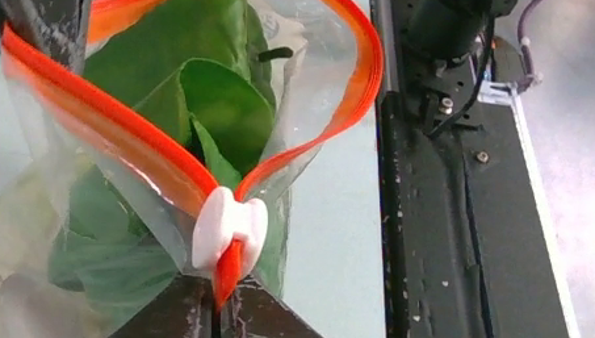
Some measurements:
* **more distant: the orange-red zipper @ column 112, row 121 or the spot at column 428, row 76:** The spot at column 428, row 76
* **camera depth of the spot at column 247, row 296:** 0.102m
* **the orange-red zipper @ column 112, row 121–the spot at column 247, row 296 distance:** 0.049m
* **larger camera distance the spot at column 50, row 75 or the spot at column 411, row 57:** The spot at column 411, row 57
* **dist the spot at column 411, row 57 to the spot at column 50, row 75:** 0.456m
